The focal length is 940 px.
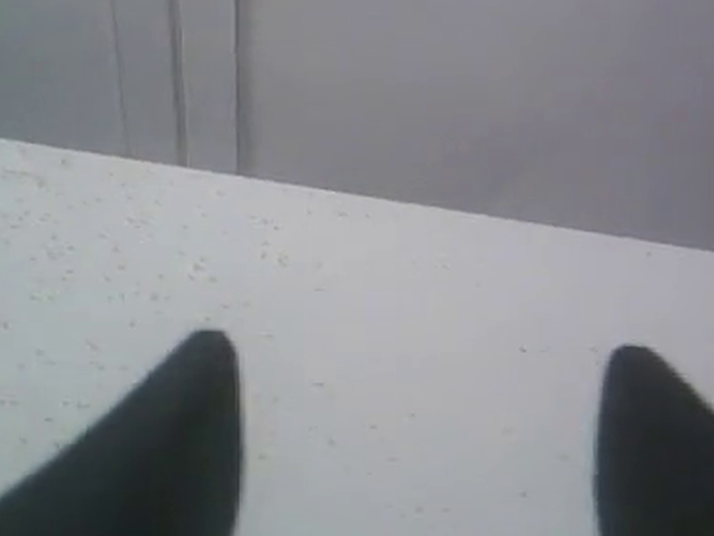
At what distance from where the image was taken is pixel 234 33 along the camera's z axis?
93.1 cm

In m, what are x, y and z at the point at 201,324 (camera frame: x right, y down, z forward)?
(-0.065, 0.023, 0.408)

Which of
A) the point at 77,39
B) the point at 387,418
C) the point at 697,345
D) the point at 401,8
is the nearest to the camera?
the point at 387,418

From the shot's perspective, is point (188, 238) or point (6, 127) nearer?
point (188, 238)

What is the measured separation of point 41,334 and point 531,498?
8.07 inches

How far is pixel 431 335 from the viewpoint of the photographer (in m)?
0.409

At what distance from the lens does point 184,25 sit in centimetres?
94.1

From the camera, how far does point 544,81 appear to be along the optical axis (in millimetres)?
892

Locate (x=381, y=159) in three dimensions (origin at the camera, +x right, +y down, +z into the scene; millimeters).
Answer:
(26, -114, 994)

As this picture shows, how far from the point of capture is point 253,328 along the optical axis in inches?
16.03

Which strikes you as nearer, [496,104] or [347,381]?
[347,381]

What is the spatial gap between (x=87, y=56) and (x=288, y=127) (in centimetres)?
21.7

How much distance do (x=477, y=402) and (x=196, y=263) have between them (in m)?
0.143

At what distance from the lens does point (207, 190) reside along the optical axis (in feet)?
1.558

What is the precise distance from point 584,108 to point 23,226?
604 mm

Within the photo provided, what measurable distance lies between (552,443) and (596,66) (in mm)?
582

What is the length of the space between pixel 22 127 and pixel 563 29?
1.952ft

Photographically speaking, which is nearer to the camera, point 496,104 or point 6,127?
point 496,104

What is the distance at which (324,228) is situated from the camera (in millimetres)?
457

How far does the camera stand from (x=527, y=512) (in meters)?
0.347

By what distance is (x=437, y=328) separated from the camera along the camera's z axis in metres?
0.411

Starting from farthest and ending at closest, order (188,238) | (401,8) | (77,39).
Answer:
(77,39)
(401,8)
(188,238)

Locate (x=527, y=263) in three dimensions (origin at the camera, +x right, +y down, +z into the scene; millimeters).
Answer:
(81, -2, 445)
